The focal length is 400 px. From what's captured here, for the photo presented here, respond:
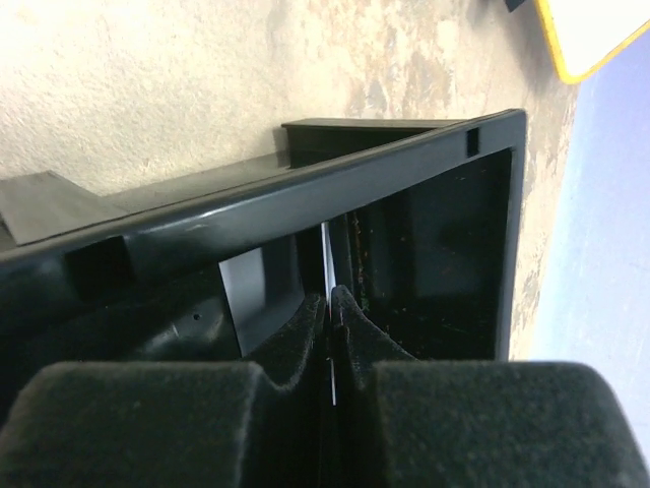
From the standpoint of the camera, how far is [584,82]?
371 mm

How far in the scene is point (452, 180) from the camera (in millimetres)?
139

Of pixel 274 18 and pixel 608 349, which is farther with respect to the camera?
pixel 608 349

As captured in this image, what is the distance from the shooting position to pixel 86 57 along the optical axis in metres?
0.106

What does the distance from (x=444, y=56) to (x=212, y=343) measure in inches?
7.25

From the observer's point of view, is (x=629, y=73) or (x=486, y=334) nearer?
(x=486, y=334)

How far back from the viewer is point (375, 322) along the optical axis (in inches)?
7.55

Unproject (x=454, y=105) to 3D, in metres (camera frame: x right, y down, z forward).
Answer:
(0.070, -0.083, 0.228)

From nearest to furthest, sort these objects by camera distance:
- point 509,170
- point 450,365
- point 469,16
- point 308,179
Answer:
point 450,365, point 308,179, point 509,170, point 469,16

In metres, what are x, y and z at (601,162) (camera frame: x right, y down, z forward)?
(0.260, -0.084, 0.379)

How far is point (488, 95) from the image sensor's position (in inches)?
9.87

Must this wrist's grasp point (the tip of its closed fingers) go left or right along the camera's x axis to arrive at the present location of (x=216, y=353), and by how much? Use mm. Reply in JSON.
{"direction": "left", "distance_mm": 42}

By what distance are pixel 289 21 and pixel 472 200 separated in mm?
93

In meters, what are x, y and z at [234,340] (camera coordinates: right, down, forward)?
(-0.038, 0.035, 0.153)

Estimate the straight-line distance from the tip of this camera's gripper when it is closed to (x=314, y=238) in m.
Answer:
0.025

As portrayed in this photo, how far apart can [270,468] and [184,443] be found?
0.55 inches

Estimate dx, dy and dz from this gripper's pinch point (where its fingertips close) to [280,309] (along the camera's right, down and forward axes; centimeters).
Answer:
(-2.0, 0.9, 1.4)

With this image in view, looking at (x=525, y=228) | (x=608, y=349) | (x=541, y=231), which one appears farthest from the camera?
(x=608, y=349)

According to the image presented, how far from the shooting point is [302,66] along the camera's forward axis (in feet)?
0.503

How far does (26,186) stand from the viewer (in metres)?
0.090

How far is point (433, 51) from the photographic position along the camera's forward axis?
0.205 m

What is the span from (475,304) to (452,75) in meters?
0.137

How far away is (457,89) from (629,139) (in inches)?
9.52

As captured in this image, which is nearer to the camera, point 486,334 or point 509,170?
point 509,170

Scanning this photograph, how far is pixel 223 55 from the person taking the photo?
13.2 centimetres

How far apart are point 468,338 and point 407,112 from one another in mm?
114

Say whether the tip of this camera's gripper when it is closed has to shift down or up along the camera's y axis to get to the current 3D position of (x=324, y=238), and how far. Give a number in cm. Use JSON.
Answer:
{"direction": "up", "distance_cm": 2.0}
